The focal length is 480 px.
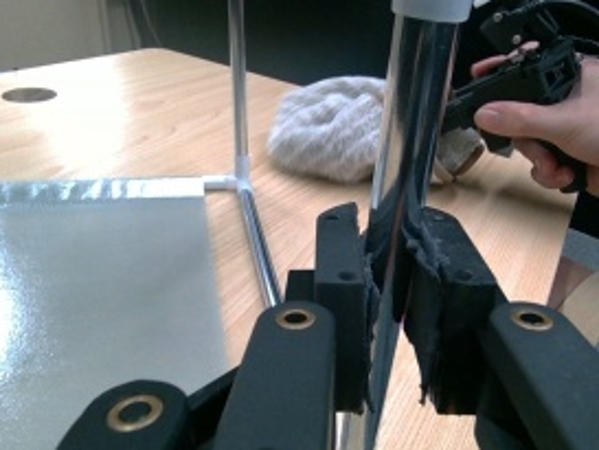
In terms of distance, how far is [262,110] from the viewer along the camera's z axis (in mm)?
525

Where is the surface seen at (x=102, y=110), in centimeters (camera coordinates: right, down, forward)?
(-19.2, -11.2, 48.6)

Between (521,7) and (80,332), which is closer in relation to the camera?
(80,332)

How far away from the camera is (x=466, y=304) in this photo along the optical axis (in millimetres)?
75

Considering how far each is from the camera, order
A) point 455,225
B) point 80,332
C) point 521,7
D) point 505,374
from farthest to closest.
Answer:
point 521,7, point 80,332, point 455,225, point 505,374

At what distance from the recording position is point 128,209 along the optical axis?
1.095ft

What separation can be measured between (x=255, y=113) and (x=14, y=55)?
1493 millimetres

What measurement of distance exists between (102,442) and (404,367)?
19.5cm

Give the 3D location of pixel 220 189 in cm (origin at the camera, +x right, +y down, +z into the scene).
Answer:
(-5.9, -2.6, 36.6)

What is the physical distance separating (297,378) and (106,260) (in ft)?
0.816

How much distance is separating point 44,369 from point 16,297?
5.7 centimetres

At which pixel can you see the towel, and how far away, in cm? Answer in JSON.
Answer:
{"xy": [332, 130], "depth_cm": 37.9}

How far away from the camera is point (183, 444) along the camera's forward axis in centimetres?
5.8

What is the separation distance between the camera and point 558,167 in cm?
34.7

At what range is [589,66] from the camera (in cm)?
31.9

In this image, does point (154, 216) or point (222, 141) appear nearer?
point (154, 216)

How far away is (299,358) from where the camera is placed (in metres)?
0.065

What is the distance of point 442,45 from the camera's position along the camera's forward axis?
77mm
